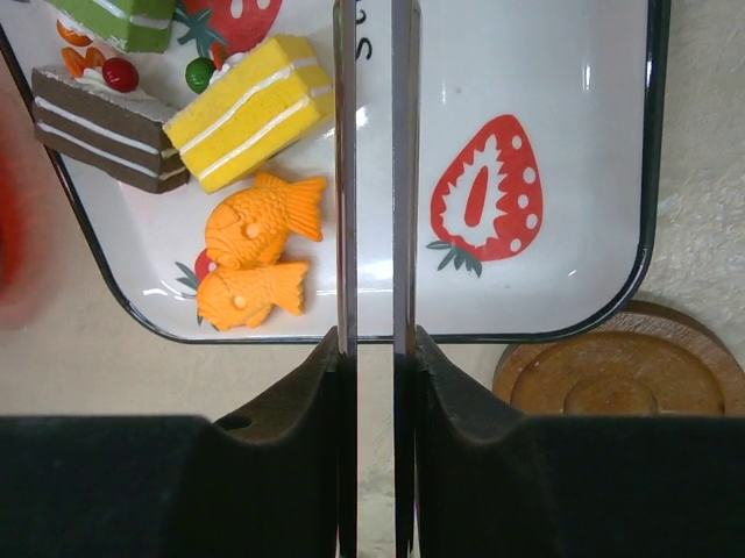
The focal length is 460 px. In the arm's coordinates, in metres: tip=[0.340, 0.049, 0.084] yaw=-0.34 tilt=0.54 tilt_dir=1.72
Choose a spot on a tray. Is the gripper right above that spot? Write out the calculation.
Tray: at (537, 217)
Going straight down, the gripper lands at: (418, 260)
Error right in the image ≈ 0.050 m
Error up in the image ≈ 0.024 m
Image right, in the arm's axes = (cos(yaw), sin(yaw)) = (cos(-0.34), sin(-0.34)) = (0.943, -0.333)
Image up, in the arm's axes = (-sin(yaw), cos(yaw)) = (0.333, 0.943)
Move = error right × image right + error up × image up = 0.050 × (0.943, -0.333) + 0.024 × (0.333, 0.943) = (0.055, 0.006) m
New position = tip + move = (0.340, 0.049) + (0.055, 0.006) = (0.395, 0.055) m
Length of the move = √(0.055² + 0.006²) = 0.055 m
Lined up (within 0.02 m)? 0.055 ≥ 0.02, so no
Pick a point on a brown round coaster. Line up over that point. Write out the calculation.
Brown round coaster: at (650, 360)
Going straight down, the gripper lands at: (418, 260)
Error right in the image ≈ 0.105 m
Error up in the image ≈ -0.035 m
Image right, in the arm's axes = (cos(yaw), sin(yaw)) = (cos(-0.34), sin(-0.34)) = (0.943, -0.333)
Image up, in the arm's axes = (-sin(yaw), cos(yaw)) = (0.333, 0.943)
Move = error right × image right + error up × image up = 0.105 × (0.943, -0.333) + (-0.035) × (0.333, 0.943) = (0.087, -0.068) m
New position = tip + move = (0.340, 0.049) + (0.087, -0.068) = (0.427, -0.019) m
Length of the move = √(0.087² + (-0.068)²) = 0.110 m
Already lined up (within 0.02 m)? 0.110 ≥ 0.02, so no
